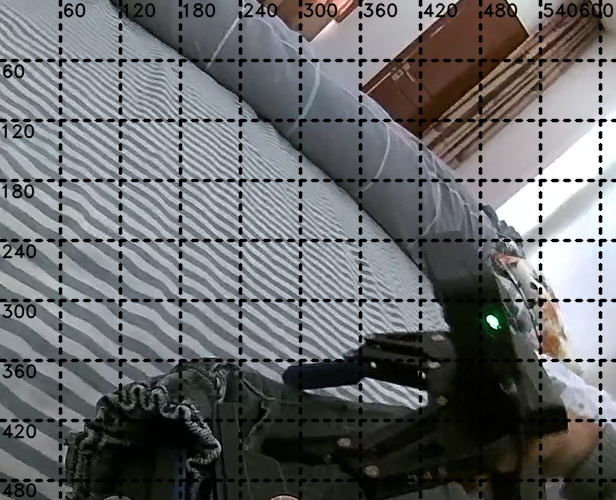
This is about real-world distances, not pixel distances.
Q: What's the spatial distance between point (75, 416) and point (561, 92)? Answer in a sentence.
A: That's roughly 410.3 cm.
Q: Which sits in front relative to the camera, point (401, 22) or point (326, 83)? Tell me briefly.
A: Should be point (326, 83).
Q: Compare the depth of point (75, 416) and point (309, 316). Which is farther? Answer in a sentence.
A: It's point (309, 316).
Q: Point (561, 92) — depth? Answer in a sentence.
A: It's about 329.9 cm away.
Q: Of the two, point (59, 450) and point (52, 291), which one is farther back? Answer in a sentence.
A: Point (52, 291), it's more distant.
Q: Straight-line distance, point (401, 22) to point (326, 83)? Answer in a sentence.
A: My estimate is 279.4 cm.
